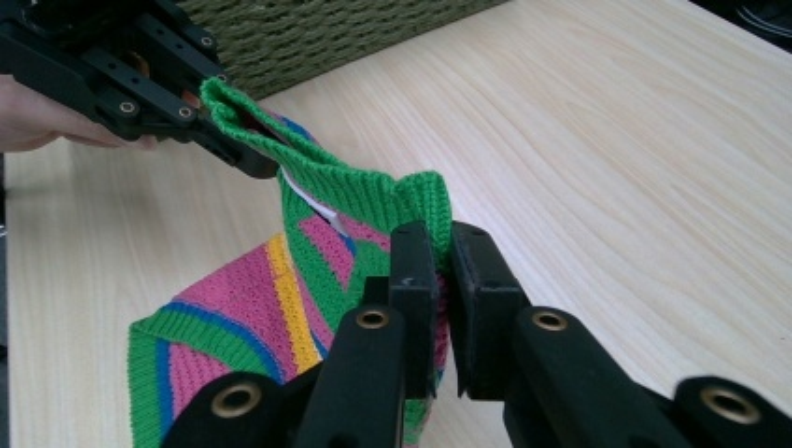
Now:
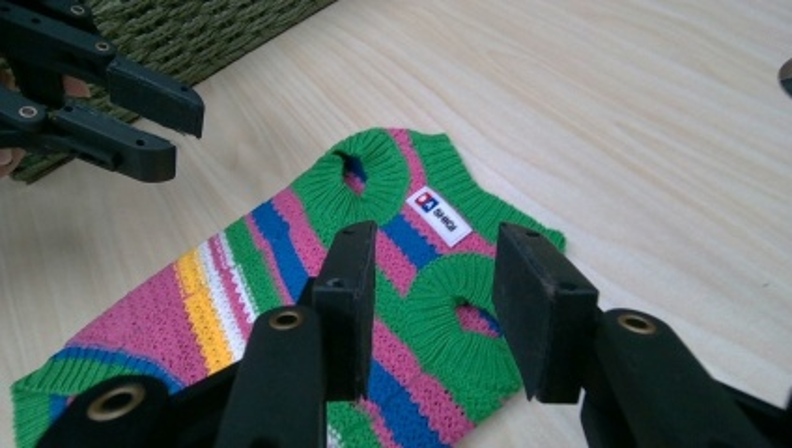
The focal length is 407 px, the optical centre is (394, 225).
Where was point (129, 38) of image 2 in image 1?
[261, 37]
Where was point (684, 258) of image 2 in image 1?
[719, 306]
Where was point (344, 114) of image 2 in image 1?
[438, 135]
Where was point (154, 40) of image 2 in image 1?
[280, 41]
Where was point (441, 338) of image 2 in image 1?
hidden
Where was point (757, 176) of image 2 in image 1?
[785, 250]
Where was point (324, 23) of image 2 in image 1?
[421, 48]
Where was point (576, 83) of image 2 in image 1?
[642, 145]
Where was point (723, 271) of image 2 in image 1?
[750, 321]
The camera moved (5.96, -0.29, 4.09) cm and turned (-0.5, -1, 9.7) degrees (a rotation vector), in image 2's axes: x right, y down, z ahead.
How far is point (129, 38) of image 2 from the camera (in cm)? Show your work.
Match in image 1: (261, 37)
Lens distortion: small
Corrected for the turn = (261, 37) rotated by (0.5, 1, -9.7) degrees = (238, 58)
Shift in x = 238 - 129 = 109 px
Pixels from centre = 238 - 394 = -156 px
Depth = (focal length * move right - pixels from centre * move ahead) / shift = (407 * 5.96 - (-156) * 4.09) / 109 = (2425.72 - (-638.04)) / 109 = 3063.76 / 109 = 28.1 cm
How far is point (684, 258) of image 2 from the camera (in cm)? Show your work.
Match in image 1: (719, 306)
Lens distortion: small
Corrected for the turn = (719, 306) rotated by (0.5, 1, -9.7) degrees = (739, 246)
Shift in x = 739 - 684 = 55 px
Pixels from centre = 739 - 394 = 345 px
Depth = (focal length * move right - pixels from centre * move ahead) / shift = (407 * 5.96 - 345 * 4.09) / 55 = (2425.72 - 1411.05) / 55 = 1014.67 / 55 = 18.4 cm
